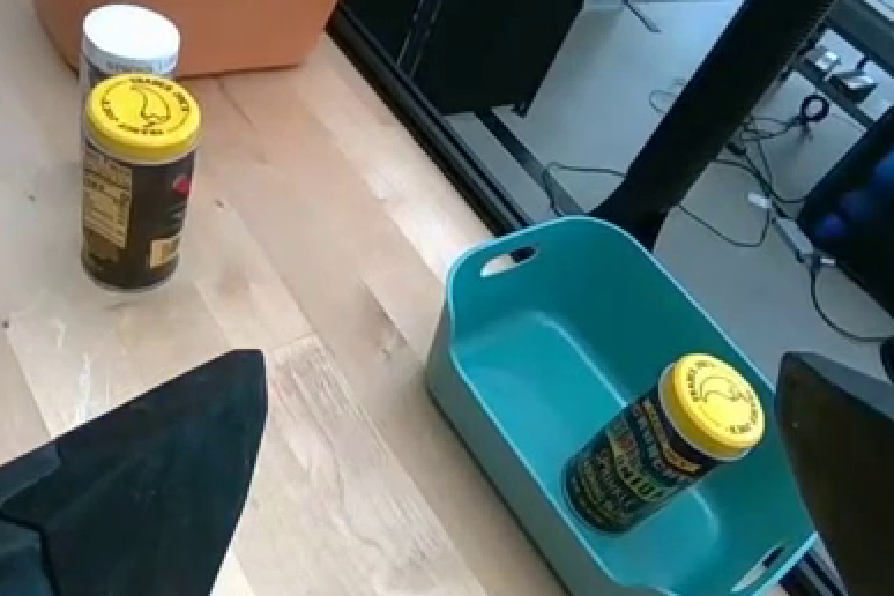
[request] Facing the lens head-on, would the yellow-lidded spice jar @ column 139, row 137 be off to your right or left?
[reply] right
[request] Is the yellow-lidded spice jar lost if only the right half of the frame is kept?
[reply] yes
